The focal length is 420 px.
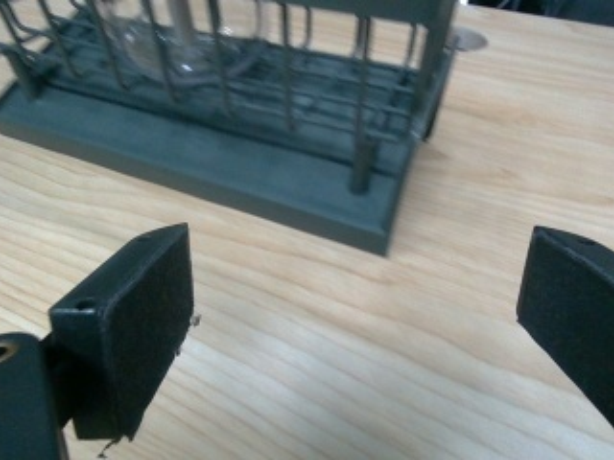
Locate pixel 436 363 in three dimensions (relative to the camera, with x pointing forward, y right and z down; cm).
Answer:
(14.5, 4.6, 4.7)

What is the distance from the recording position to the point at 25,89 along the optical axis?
22.5 centimetres

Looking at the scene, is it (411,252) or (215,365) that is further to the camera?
(411,252)

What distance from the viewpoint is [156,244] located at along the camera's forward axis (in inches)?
3.28

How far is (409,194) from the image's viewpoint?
0.206m

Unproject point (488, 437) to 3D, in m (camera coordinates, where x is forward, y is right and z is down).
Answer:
(0.128, 0.057, 0.065)

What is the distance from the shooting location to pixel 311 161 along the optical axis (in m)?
0.189

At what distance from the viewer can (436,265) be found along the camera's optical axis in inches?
6.89

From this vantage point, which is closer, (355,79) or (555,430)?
(555,430)

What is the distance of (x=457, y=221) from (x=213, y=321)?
0.386ft

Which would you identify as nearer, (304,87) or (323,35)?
(304,87)

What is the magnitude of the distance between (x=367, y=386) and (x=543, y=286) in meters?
0.073

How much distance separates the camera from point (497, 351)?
14.8 centimetres

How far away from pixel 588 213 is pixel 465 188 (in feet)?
0.191

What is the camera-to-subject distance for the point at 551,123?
9.93 inches

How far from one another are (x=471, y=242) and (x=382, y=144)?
0.059 m

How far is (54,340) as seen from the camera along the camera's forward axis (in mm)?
64

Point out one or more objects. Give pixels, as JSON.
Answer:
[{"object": "rack", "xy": [225, 123]}]
